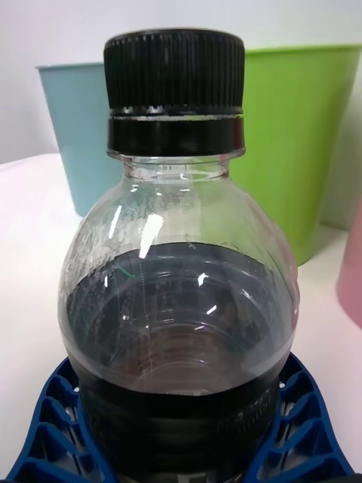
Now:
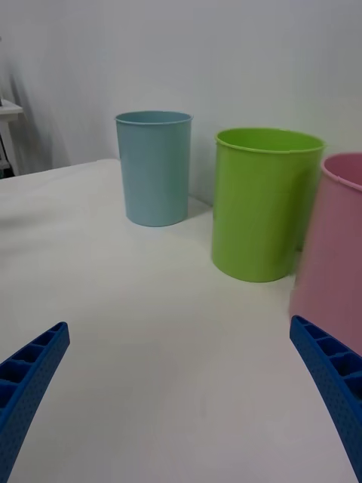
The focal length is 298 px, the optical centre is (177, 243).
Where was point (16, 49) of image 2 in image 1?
out of view
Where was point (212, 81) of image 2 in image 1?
[166, 18]
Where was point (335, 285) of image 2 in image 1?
out of view
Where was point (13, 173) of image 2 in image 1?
out of view
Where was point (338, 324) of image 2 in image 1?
out of view
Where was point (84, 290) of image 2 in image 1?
[14, 328]
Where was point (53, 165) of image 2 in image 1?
out of view
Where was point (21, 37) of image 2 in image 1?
out of view
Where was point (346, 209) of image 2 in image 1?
out of view
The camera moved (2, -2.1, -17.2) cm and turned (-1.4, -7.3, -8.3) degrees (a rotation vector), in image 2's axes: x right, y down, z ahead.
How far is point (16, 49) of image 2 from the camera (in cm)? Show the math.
Same point in image 1: out of view, so can't triangulate
Estimated depth: about 159.2 cm
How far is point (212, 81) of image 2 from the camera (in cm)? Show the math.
Same point in image 1: (166, 18)
Lens distortion: too large to triangulate
Estimated depth: about 62.7 cm
